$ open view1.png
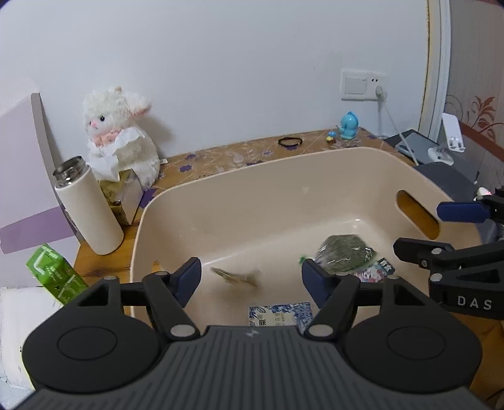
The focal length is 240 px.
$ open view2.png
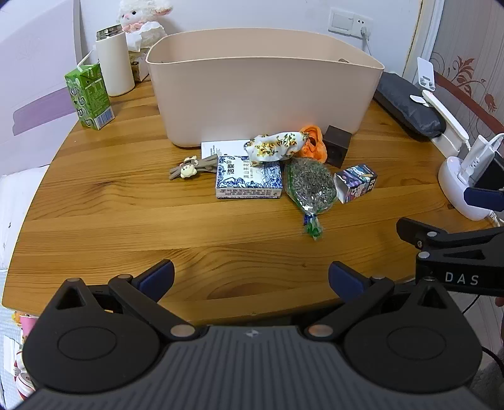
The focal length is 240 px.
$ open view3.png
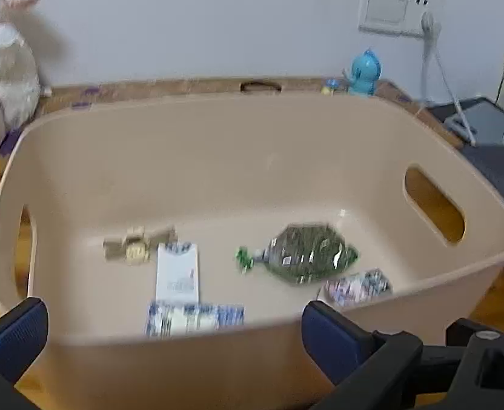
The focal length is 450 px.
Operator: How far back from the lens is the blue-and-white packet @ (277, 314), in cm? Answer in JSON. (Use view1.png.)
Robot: {"result_cm": 21.5}
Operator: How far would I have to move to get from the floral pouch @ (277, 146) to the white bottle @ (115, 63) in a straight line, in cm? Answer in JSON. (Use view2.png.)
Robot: {"result_cm": 39.8}
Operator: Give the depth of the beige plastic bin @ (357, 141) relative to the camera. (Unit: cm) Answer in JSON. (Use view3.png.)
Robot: {"result_cm": 38.7}
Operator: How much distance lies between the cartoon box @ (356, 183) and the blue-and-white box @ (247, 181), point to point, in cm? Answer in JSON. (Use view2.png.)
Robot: {"result_cm": 11.2}
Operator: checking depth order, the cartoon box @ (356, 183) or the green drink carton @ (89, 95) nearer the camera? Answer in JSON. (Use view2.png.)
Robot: {"result": "cartoon box"}
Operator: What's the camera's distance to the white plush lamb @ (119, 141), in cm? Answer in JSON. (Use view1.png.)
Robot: {"result_cm": 38.3}
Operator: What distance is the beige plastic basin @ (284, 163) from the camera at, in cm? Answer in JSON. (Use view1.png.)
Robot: {"result_cm": 26.1}
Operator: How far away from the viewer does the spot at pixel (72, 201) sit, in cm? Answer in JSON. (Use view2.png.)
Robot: {"result_cm": 22.6}
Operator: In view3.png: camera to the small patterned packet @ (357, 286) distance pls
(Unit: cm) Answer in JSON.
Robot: {"result_cm": 32.3}
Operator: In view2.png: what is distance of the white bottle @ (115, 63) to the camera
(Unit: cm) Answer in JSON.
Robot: {"result_cm": 34.7}
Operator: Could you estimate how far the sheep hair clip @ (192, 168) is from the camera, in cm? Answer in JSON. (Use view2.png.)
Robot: {"result_cm": 24.1}
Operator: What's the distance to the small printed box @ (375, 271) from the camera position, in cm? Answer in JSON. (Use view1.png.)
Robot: {"result_cm": 23.8}
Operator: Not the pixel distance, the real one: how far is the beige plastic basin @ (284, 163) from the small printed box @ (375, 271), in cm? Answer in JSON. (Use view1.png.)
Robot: {"result_cm": 16.5}
